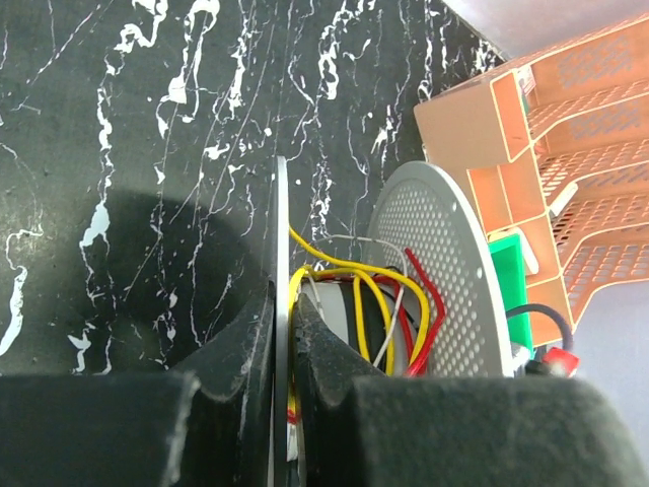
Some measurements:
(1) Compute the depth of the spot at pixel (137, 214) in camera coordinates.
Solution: roughly 273 mm
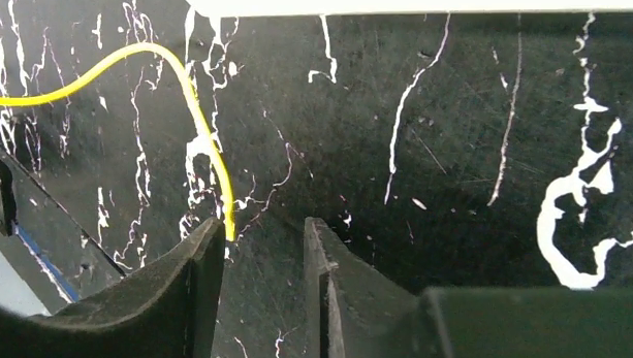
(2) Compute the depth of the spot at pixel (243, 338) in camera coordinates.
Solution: roughly 199 mm
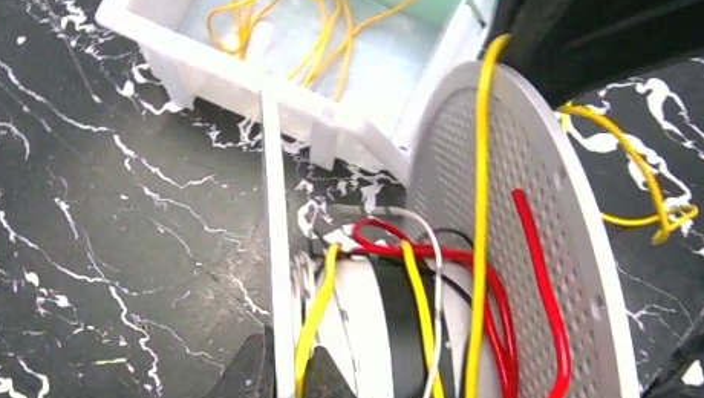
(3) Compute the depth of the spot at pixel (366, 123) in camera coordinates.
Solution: roughly 321 mm
